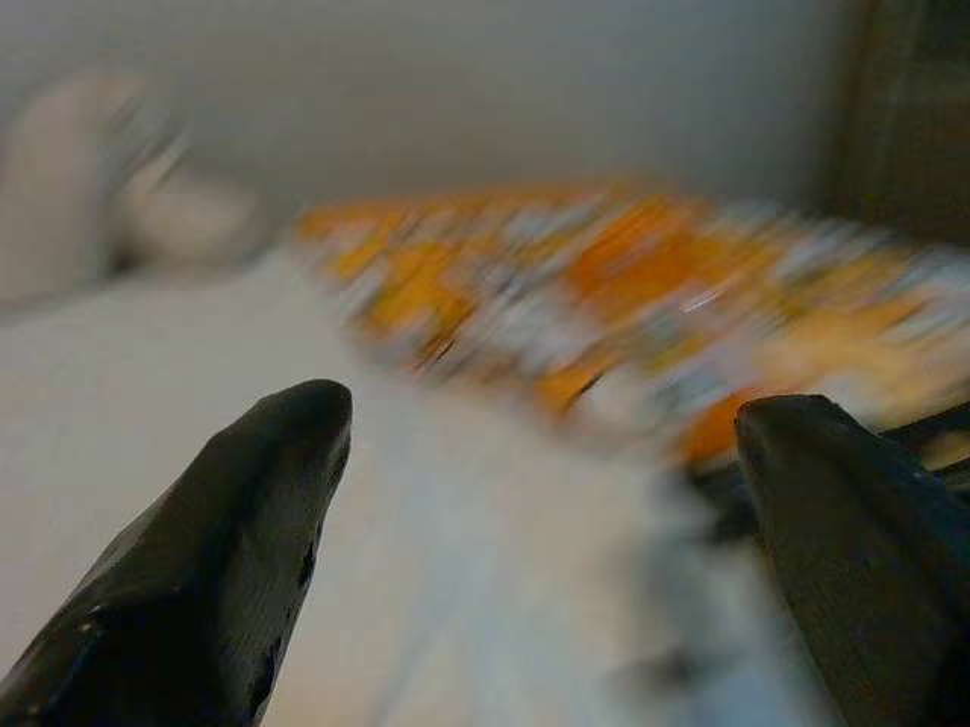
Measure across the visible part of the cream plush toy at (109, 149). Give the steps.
Real span ≈ 26.7 cm
Edge pixels: (94, 68), (130, 257)
Apparent span = sqrt((130 - 94)^2 + (257 - 68)^2) = 192 px
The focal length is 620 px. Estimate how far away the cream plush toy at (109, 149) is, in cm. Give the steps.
Depth = focal length * real span / apparent span = 620 * 26.7 / 192 = 86.2 cm
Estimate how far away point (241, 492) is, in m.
0.067
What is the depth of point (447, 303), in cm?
65.4
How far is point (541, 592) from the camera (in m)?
0.378
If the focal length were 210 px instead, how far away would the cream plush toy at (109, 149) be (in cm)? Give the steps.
Depth = focal length * real span / apparent span = 210 * 26.7 / 192 = 29.2 cm
